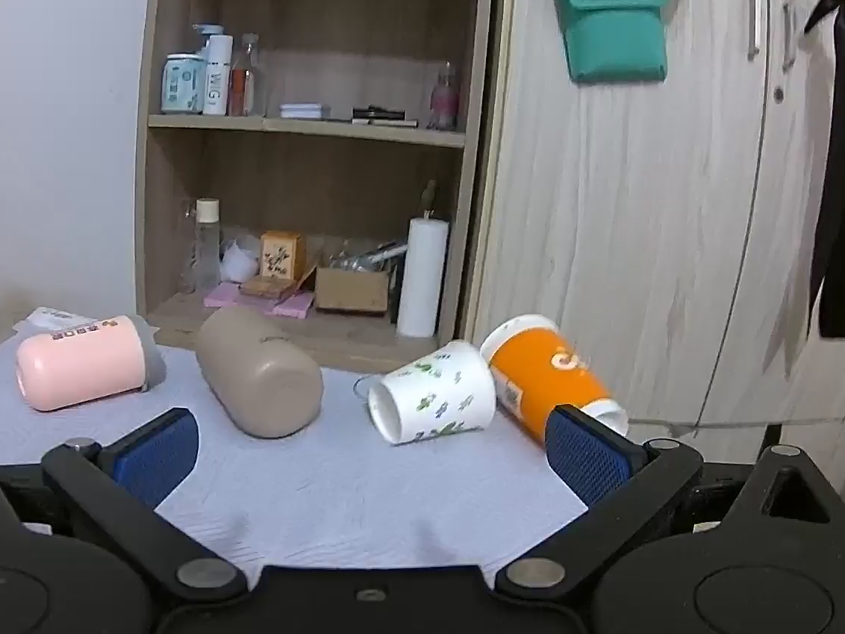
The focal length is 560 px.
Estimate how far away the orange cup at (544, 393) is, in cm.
46.3
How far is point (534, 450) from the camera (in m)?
0.423
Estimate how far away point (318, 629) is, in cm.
4.7
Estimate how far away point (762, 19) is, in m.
0.561
